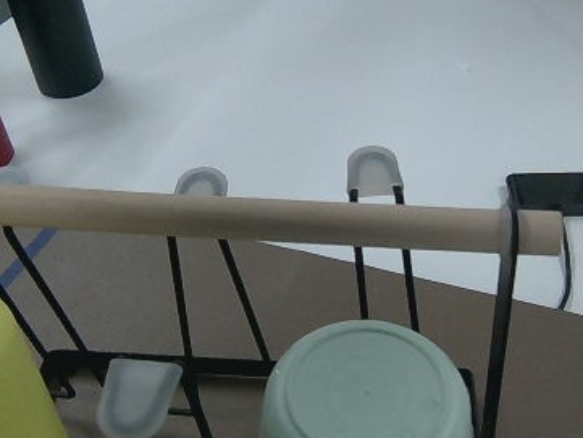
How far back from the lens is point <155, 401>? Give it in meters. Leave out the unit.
0.214
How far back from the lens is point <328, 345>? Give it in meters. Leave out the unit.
0.219
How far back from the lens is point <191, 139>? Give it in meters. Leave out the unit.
0.750
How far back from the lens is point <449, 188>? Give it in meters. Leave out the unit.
0.667
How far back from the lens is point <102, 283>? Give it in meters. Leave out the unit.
0.467
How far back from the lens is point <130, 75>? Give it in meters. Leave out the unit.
0.852
